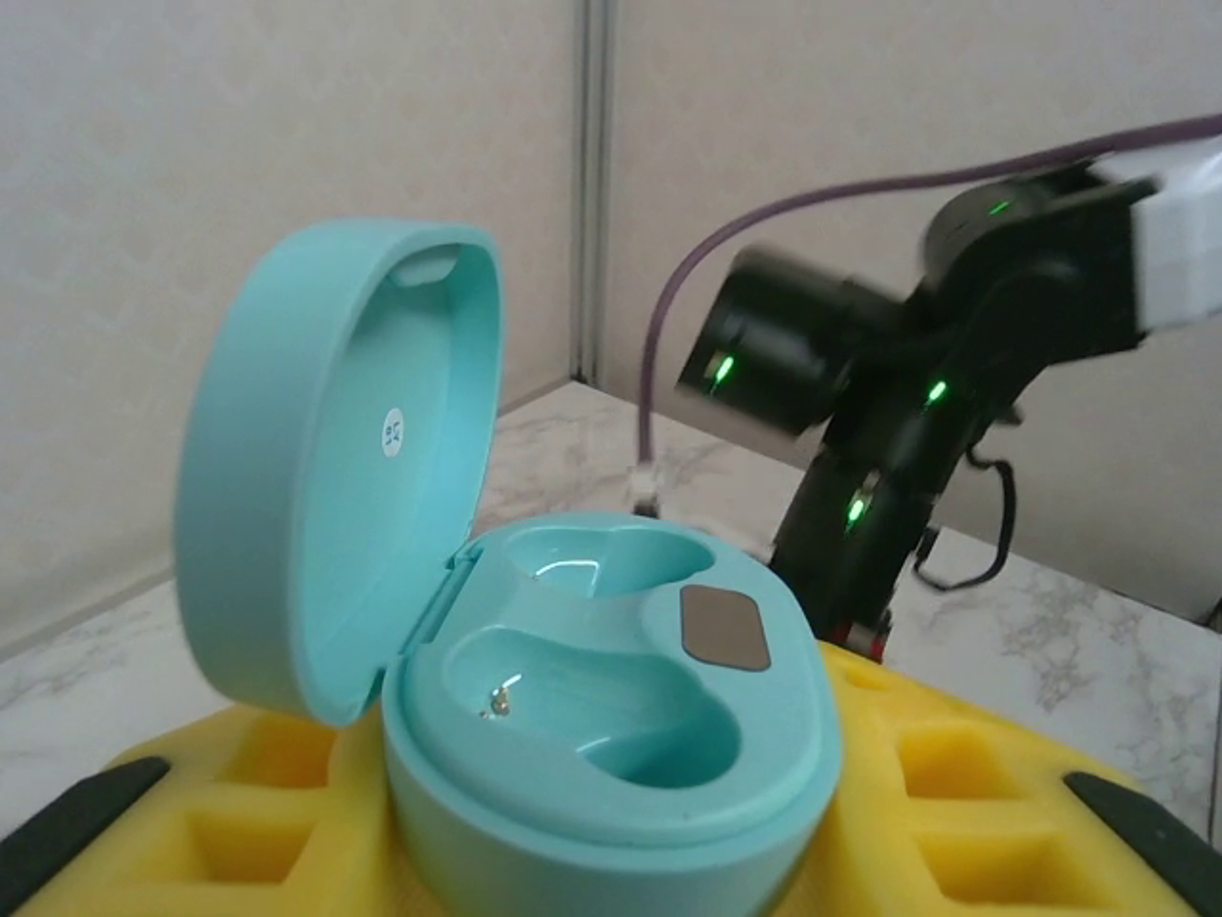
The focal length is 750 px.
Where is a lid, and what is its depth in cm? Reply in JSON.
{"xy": [281, 535], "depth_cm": 4.6}
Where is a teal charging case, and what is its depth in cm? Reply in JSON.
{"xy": [600, 686], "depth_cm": 6.7}
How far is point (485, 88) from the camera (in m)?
0.734
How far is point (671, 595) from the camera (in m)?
0.076
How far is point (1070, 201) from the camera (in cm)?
25.5
